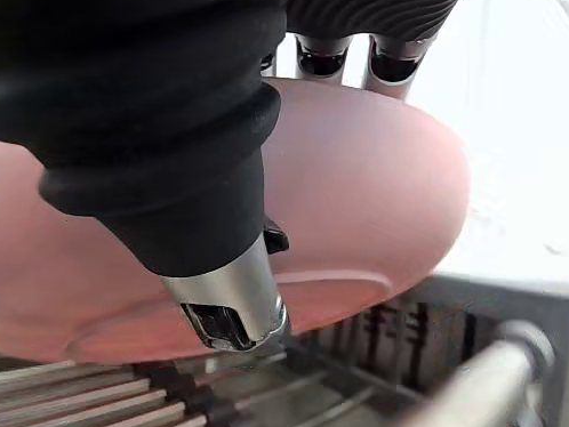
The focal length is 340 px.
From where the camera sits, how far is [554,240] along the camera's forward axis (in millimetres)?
310

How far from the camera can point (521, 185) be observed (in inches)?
13.10

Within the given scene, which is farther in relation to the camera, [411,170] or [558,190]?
[558,190]

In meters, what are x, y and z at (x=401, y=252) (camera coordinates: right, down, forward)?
(0.042, 0.014, 0.124)

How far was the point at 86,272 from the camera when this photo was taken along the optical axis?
0.095 metres

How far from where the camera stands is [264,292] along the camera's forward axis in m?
0.076

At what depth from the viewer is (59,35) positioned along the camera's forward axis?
38 millimetres

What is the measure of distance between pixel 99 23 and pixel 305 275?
8.8cm

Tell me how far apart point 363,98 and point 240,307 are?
0.068 m

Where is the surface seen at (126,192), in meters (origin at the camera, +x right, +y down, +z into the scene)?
(-0.022, -0.003, 0.048)

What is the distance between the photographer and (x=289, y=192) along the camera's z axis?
97mm

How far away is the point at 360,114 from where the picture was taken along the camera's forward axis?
0.100 meters

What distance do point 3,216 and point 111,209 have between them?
0.064m

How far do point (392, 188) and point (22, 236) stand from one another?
10.7cm

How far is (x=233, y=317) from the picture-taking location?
74mm

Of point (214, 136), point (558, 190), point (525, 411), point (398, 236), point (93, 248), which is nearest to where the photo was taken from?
point (214, 136)

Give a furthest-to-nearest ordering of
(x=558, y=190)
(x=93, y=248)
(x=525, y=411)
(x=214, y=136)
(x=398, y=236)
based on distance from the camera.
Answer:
(x=558, y=190) > (x=525, y=411) > (x=398, y=236) > (x=93, y=248) > (x=214, y=136)

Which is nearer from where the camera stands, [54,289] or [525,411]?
[54,289]

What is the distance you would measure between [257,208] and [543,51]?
0.412m

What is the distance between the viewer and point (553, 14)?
341mm

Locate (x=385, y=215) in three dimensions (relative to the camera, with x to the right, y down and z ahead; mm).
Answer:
(33, 1, 112)

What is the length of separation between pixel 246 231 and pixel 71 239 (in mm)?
59

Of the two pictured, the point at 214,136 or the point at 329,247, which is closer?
the point at 214,136
